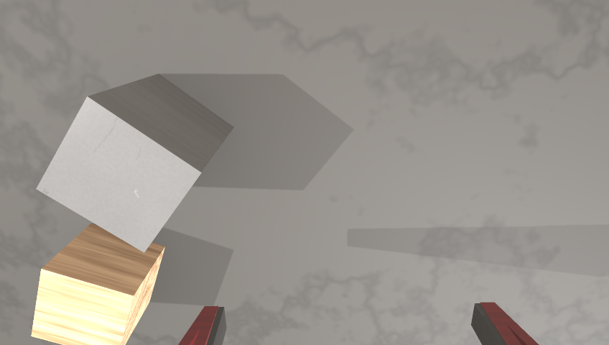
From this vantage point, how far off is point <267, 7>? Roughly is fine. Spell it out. One hundred sixteen millimetres
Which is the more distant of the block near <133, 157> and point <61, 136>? Point <61, 136>
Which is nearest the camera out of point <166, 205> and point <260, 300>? Point <166, 205>
